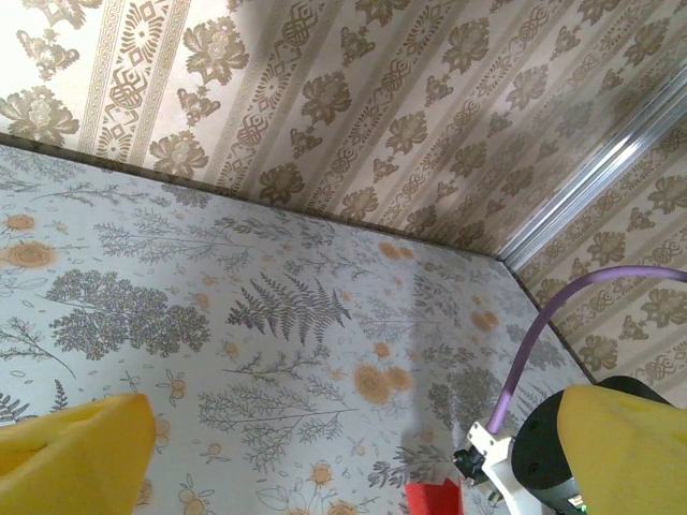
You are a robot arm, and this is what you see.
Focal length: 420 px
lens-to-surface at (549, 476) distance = 19 centimetres
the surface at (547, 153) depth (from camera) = 74 centimetres
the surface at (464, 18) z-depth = 51 centimetres
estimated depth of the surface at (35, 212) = 38 centimetres
